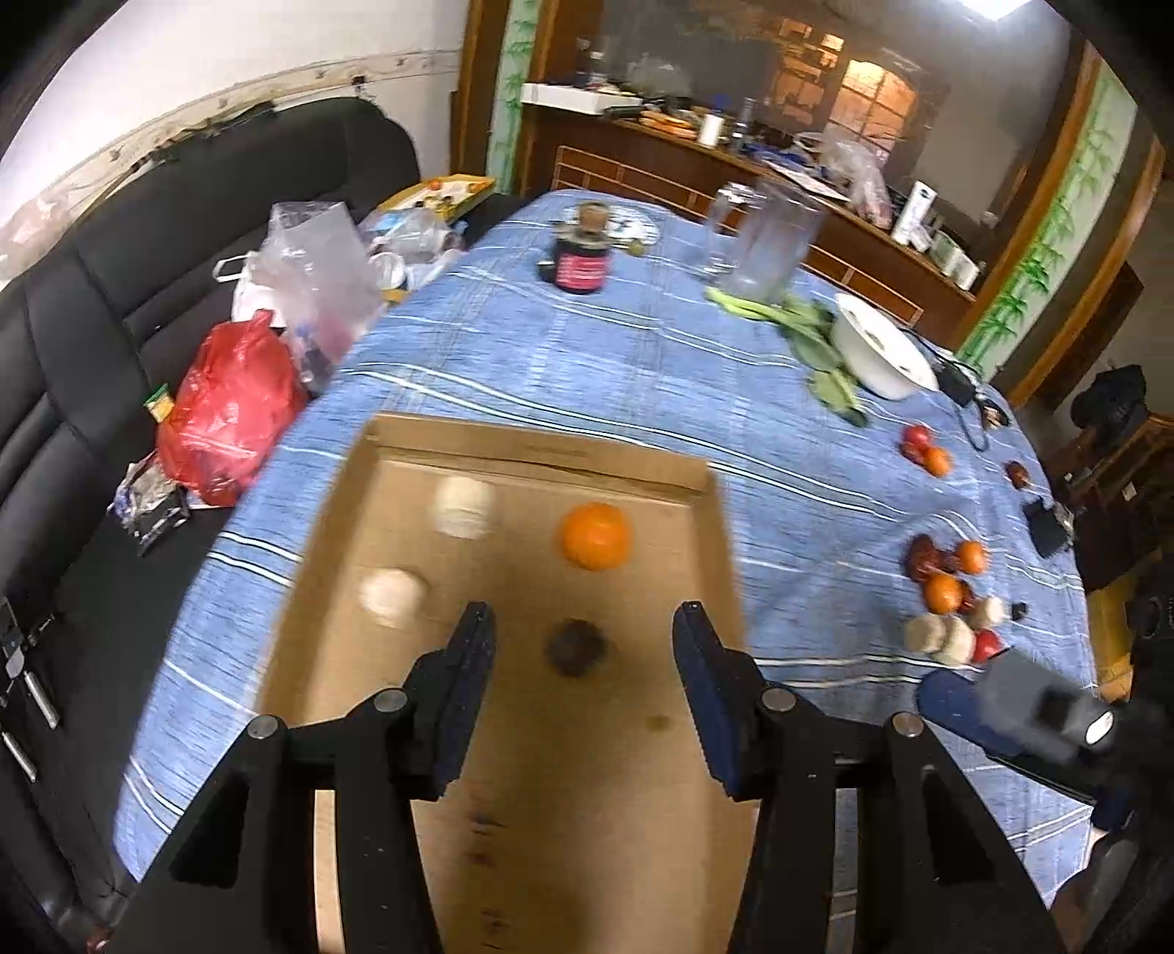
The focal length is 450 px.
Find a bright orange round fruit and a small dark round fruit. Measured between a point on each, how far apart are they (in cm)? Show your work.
Bright orange round fruit: at (596, 531), depth ≈ 22.6 cm
Small dark round fruit: at (577, 647), depth ≈ 19.7 cm
Offset across the image ≈ 5.2 cm
Depth offset = 22.6 - 19.7 = 2.9 cm
Total distance = sqrt(offset across the image^2 + depth offset^2) = sqrt(5.2^2 + 2.9^2) = 6.0 cm
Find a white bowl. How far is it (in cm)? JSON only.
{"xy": [882, 356], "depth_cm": 35.8}
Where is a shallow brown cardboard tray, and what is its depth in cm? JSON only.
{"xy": [585, 829], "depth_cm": 16.2}
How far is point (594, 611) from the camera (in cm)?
22.8
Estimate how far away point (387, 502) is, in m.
0.241
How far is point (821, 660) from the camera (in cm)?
23.6
